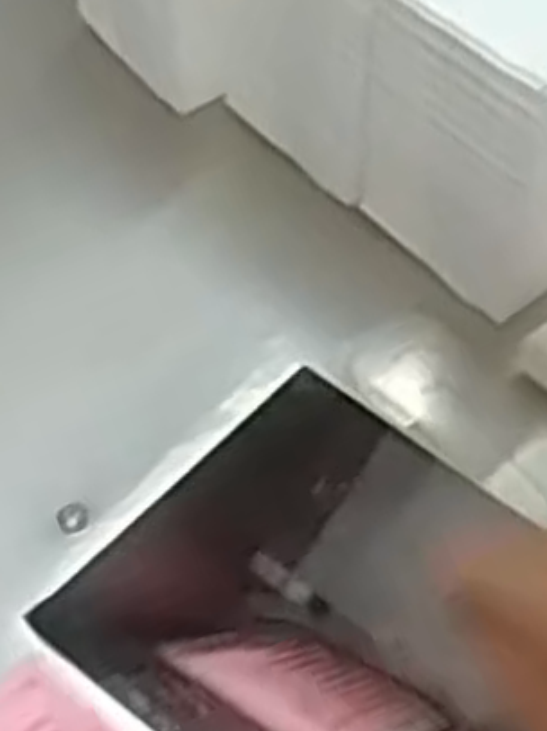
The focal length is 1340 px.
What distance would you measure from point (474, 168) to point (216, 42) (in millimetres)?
114

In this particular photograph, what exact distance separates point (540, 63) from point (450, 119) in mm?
38

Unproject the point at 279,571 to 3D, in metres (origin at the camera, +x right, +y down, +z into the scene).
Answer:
(0.003, 0.088, 0.566)

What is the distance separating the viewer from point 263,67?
46.4 centimetres

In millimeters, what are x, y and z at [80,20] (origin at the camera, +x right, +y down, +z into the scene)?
(-75, -133, 525)

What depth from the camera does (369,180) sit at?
0.46m

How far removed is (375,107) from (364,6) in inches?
1.35

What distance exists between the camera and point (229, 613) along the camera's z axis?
21.74 inches

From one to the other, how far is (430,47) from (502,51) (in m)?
0.03

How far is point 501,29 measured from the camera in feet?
1.25

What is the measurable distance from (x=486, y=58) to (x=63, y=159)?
199 millimetres

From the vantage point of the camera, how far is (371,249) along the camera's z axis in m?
0.47

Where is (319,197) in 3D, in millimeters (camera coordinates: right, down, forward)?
(16, -60, 483)

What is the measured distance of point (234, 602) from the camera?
55.5 cm

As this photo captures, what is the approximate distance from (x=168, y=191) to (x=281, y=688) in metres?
0.19

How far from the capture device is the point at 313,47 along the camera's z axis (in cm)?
43.9

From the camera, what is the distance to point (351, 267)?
0.47 meters

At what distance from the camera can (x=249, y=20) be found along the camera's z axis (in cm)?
45.7
